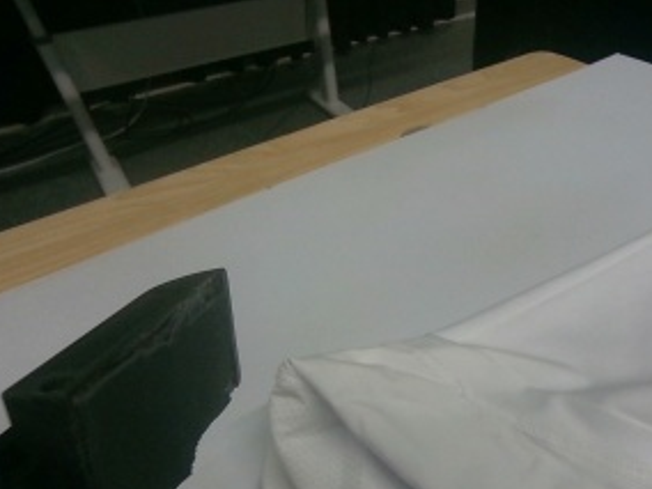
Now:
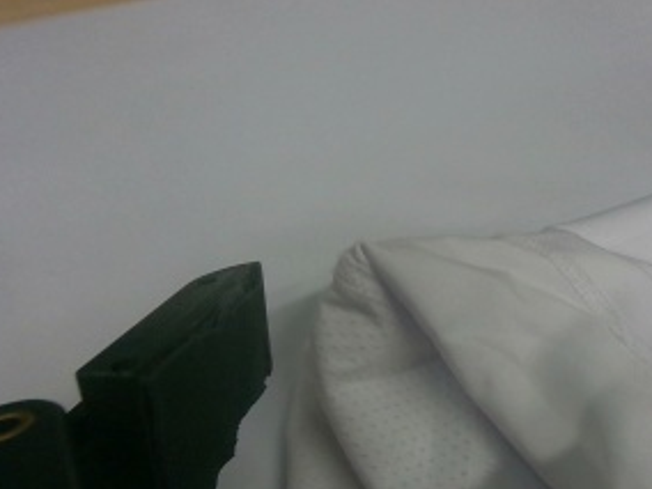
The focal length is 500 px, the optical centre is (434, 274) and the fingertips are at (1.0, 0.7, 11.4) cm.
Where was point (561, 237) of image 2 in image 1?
[427, 340]
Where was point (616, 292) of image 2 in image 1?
[460, 368]
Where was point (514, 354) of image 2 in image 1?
[384, 409]
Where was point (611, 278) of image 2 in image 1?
[457, 360]
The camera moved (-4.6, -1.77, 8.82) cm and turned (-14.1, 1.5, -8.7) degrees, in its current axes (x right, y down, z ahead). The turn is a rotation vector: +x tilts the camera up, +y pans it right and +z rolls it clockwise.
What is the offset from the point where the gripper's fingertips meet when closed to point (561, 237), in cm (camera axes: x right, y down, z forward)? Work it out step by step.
Same point in image 1: (427, 340)
Lens distortion: small
With the camera's turn undone = (427, 340) rotated by (14.1, -1.5, 8.7) degrees = (413, 214)
Disparity in x = 413 - 561 = -148 px
Pixels from centre = 413 - 434 = -21 px
Depth = (focal length · move right - pixels from centre · move ahead) / disparity = (500 · (-4.6) - (-21) · 8.82) / (-148) = (-2300 - (-185.22)) / (-148) = -2114.78 / (-148) = 14.3 cm
Right of the camera = (x - centre x) · depth / focal length = (561 - 434) · 14.3 / 500 = 3.6 cm
Down from the camera = (y - centre y) · depth / focal length = (237 - 274) · 14.3 / 500 = -1.1 cm
From the fingertips = (right, down, depth) - fingertips = (3.6, -1.1, 14.3) - (1.0, 0.7, 11.4) = (2.6, -1.8, 2.9) cm
Would closing now pinch that exact spot? no
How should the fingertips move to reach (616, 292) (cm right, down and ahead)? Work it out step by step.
Same point in image 1: (460, 368)
Lens distortion: small
With the camera's turn undone = (460, 368) rotated by (14.1, -1.5, 8.7) degrees = (442, 246)
Disparity in x = 442 - 616 = -174 px
Pixels from centre = 442 - 434 = 8 px
Depth = (focal length · move right - pixels from centre · move ahead) / disparity = (500 · (-4.6) - 8 · 8.82) / (-174) = (-2300 - 70.56) / (-174) = -2370.56 / (-174) = 13.6 cm
Right of the camera = (x - centre x) · depth / focal length = (616 - 434) · 13.6 / 500 = 5.0 cm
Down from the camera = (y - centre y) · depth / focal length = (292 - 274) · 13.6 / 500 = 0.5 cm
From the fingertips = (right, down, depth) - fingertips = (5.0, 0.5, 13.6) - (1.0, 0.7, 11.4) = (4.0, -0.2, 2.2) cm
Would closing now pinch that exact spot? no
